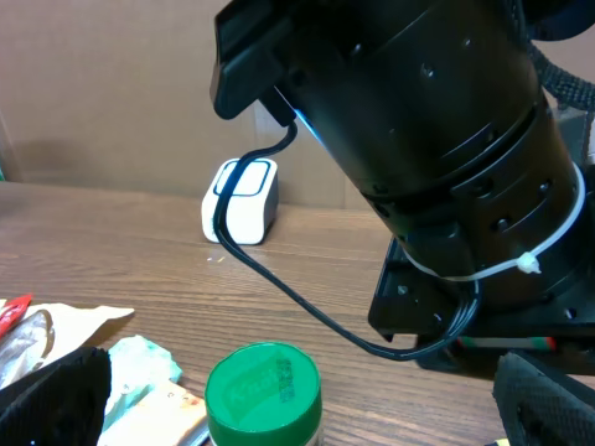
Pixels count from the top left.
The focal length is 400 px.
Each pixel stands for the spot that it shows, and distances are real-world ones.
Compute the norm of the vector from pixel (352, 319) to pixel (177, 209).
~41.0 centimetres

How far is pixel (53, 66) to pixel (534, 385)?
~94.3 centimetres

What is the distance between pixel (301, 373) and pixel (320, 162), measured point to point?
~45.0 centimetres

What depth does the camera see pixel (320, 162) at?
~64.3 centimetres

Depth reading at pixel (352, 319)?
~40.2 centimetres

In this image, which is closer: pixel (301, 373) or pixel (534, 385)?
pixel (534, 385)

